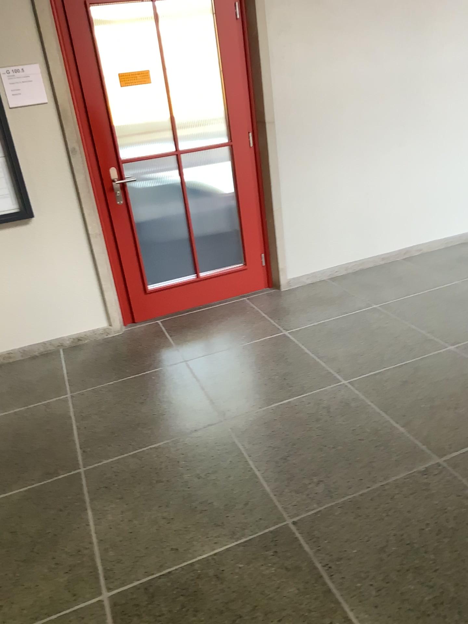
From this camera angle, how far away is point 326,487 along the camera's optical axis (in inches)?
80.0

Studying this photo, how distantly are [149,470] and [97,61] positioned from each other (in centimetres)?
235

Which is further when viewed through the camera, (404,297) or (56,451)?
(404,297)

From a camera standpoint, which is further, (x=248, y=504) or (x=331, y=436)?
(x=331, y=436)

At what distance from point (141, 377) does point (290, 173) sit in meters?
1.80

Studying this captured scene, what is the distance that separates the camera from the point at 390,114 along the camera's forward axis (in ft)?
12.6

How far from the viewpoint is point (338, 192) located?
3.90 metres

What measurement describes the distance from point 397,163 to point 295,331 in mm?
1694

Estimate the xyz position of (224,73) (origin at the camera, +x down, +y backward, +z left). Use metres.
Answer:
(-1.55, -3.37, 0.07)

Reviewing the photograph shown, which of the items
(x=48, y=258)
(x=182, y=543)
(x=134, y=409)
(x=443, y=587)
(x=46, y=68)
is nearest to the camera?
(x=443, y=587)

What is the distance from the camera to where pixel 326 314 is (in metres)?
3.47

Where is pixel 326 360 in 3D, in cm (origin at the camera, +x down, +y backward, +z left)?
(29, -293, -52)

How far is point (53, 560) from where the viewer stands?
1.86 m

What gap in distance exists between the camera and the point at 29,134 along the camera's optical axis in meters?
2.97

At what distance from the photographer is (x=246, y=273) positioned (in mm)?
3900

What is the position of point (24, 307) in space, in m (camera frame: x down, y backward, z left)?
(-0.02, -3.32, 1.35)

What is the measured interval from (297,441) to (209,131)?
2.16 m

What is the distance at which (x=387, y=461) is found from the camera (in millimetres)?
2137

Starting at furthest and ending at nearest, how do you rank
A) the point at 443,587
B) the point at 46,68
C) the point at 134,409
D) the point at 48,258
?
the point at 48,258
the point at 46,68
the point at 134,409
the point at 443,587

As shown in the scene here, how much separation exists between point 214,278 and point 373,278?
1.22 meters

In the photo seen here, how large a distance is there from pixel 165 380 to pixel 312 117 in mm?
2097

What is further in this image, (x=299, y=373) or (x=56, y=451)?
(x=299, y=373)

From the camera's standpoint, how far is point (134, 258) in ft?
11.6
